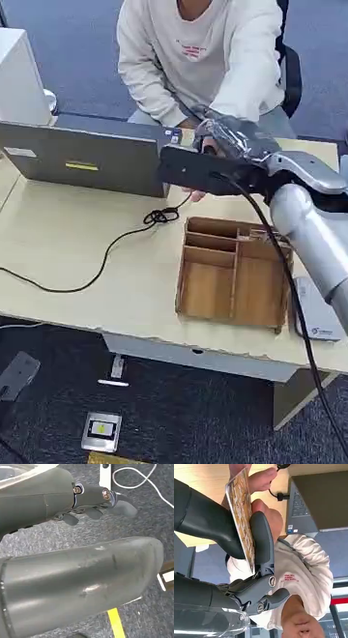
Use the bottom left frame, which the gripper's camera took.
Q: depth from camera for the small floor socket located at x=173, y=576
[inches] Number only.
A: 26.7
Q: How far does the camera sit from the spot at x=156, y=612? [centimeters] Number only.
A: 66.0
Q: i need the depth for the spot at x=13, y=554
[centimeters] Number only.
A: 84.8
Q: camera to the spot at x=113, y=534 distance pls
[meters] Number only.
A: 0.774
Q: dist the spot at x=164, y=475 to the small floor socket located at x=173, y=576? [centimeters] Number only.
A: 53.2
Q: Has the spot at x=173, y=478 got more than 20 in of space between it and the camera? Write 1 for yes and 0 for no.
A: 1
